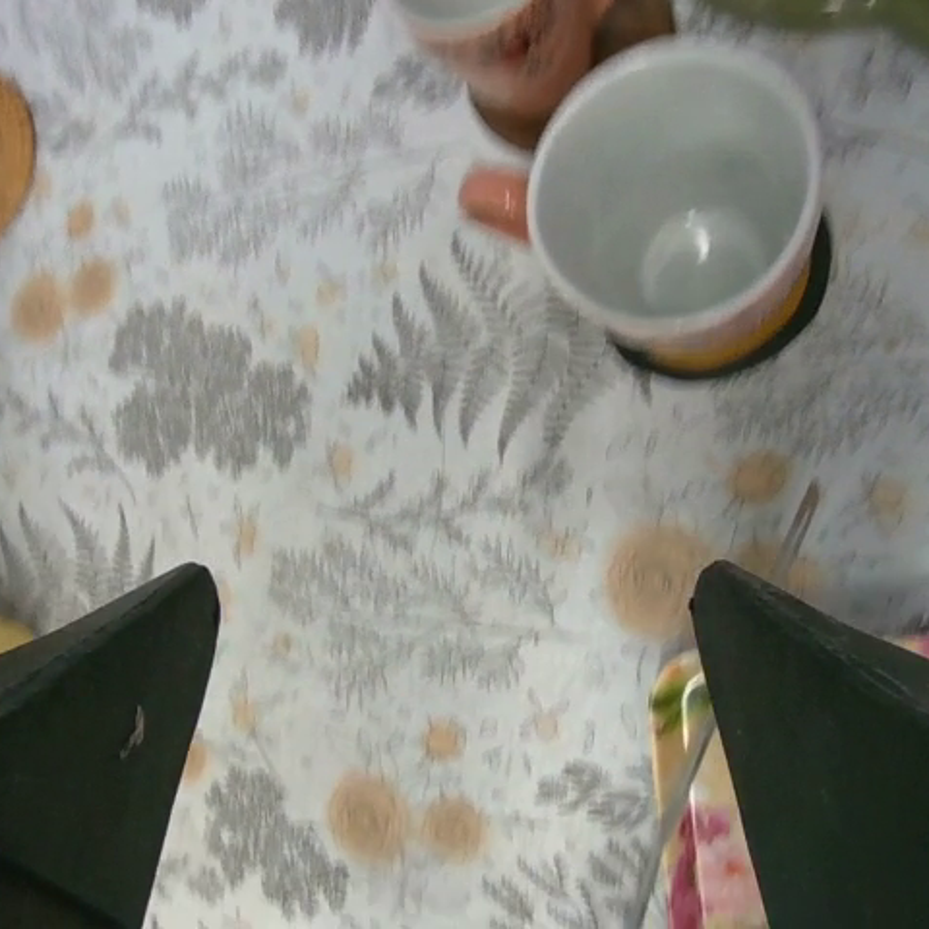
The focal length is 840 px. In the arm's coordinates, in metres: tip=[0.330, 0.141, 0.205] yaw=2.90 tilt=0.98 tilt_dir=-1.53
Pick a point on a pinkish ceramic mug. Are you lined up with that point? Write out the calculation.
Pinkish ceramic mug: pixel (664, 204)
Where the gripper would land if it went straight down: (654, 543)
Offset right in the image ≈ 0.010 m
Offset up in the image ≈ 0.131 m
Image right, in the arm's axes = (cos(yaw), sin(yaw)) = (cos(2.90), sin(2.90)) = (-0.971, 0.239)
Image up, in the arm's axes = (-sin(yaw), cos(yaw)) = (-0.239, -0.971)
Move = offset right · image right + offset up · image up = 0.010 · (-0.971, 0.239) + 0.131 · (-0.239, -0.971) = (-0.041, -0.125) m
Goal = tip + move = (0.330, 0.141) + (-0.041, -0.125) = (0.289, 0.016) m
Length of the move = √((-0.041)² + (-0.125)²) = 0.132 m
Lined up (within 0.02 m)? 0.132 ≥ 0.02, so no
